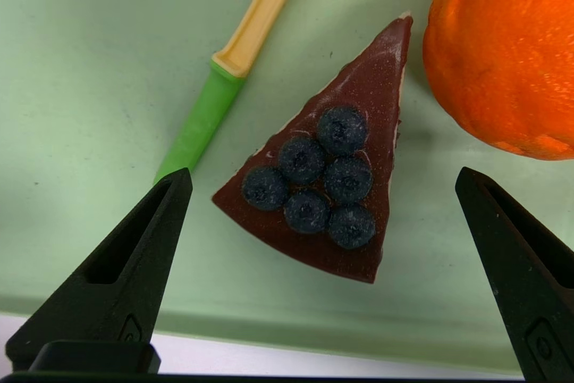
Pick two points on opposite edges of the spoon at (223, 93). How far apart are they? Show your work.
Real size ≈ 1.4 cm
Edges: (204, 83), (234, 99)
Size in pixels = sqrt((234 - 204)^2 + (99 - 83)^2) = 34 px
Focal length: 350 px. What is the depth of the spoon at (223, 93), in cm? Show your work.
Depth = focal length * real size / size in pixels = 350 * 1.4 / 34 = 14.4 cm
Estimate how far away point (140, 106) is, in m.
0.172
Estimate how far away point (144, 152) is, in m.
0.179
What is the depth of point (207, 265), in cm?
19.2
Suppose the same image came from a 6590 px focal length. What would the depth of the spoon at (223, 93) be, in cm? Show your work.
Depth = focal length * real size / size in pixels = 6590 * 1.4 / 34 = 271.4 cm
